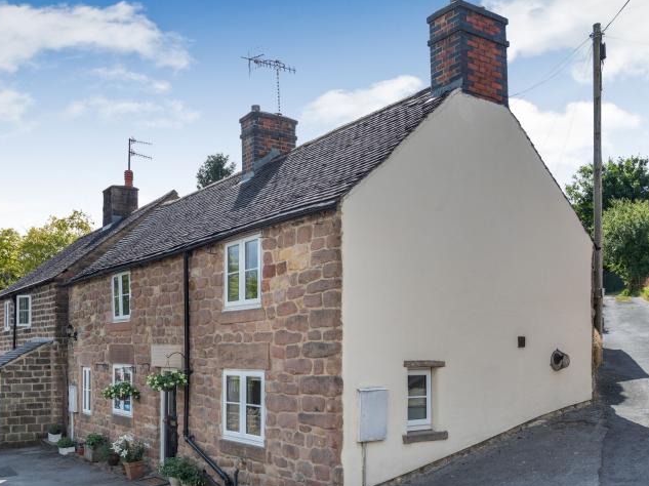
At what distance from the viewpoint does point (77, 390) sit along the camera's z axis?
65.0 feet

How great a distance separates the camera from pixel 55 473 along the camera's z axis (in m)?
16.2

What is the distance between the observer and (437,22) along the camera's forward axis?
1289 cm

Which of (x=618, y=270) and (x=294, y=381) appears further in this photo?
(x=618, y=270)

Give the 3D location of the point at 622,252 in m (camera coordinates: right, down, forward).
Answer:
(15.96, 0.52, 36.38)

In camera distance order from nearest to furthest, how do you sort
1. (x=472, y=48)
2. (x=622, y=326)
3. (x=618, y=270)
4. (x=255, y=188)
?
(x=472, y=48) < (x=255, y=188) < (x=622, y=326) < (x=618, y=270)

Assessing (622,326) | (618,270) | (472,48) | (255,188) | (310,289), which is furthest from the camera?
(618,270)

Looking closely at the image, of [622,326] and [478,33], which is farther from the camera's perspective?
[622,326]

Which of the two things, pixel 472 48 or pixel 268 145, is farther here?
pixel 268 145

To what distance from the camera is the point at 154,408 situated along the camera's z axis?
49.1 ft

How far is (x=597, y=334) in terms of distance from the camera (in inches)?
626

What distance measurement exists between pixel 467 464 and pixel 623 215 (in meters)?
29.7

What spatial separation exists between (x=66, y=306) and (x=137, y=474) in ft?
27.8

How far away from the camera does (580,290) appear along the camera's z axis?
14302 mm

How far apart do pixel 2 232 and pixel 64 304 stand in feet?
99.6

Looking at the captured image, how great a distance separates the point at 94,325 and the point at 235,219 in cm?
757

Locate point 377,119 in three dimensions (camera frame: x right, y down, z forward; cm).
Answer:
(106, -246, 1351)

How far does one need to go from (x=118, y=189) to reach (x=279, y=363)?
57.5 ft

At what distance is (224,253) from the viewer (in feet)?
41.8

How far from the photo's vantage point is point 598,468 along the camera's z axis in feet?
33.1

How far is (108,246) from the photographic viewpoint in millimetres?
22741

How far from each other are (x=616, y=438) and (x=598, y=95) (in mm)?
9947

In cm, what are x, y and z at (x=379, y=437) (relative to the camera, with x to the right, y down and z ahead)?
(82, 288, 1002)
